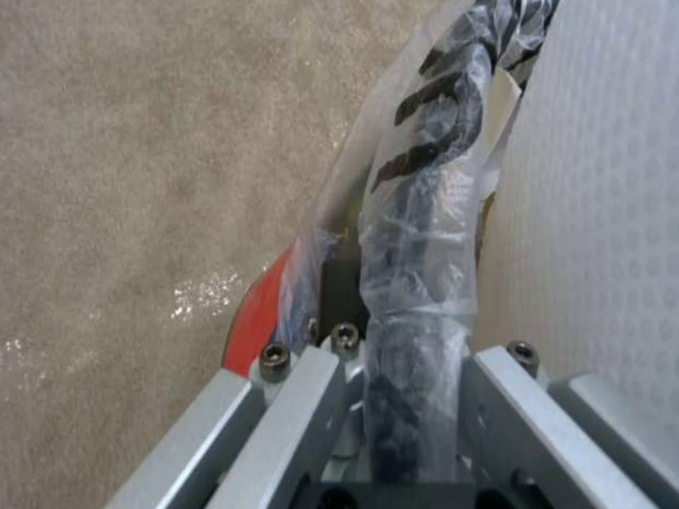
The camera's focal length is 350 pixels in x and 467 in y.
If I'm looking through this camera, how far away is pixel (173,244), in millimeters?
Approximately 411mm.
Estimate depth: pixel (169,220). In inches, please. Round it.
Approximately 16in.
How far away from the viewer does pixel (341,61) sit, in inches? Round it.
Approximately 24in.
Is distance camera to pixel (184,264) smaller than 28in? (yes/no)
Yes.
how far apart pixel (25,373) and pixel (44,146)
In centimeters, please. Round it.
Approximately 19cm.
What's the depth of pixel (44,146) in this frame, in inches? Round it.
Approximately 16in.
